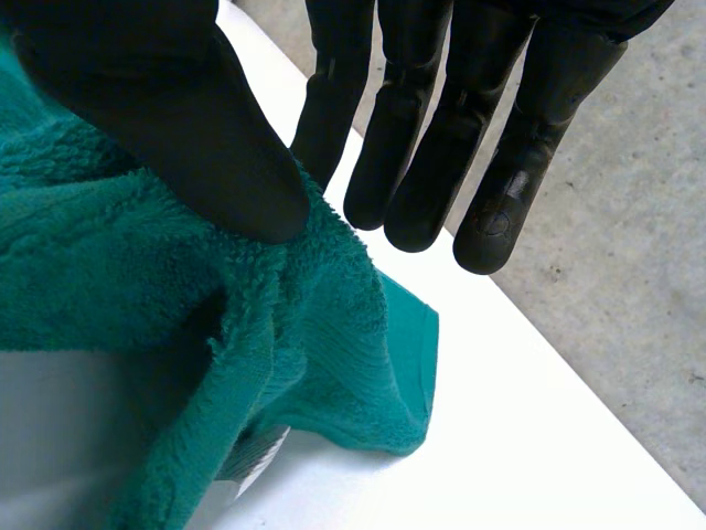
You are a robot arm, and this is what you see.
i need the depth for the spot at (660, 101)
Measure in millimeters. 510 mm
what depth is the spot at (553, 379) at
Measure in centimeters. 52.8 cm
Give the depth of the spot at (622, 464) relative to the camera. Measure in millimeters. 489 mm
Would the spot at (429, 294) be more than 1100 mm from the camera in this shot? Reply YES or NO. NO
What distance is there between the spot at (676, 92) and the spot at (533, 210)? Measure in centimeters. 20.5 cm
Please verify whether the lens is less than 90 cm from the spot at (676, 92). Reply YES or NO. YES
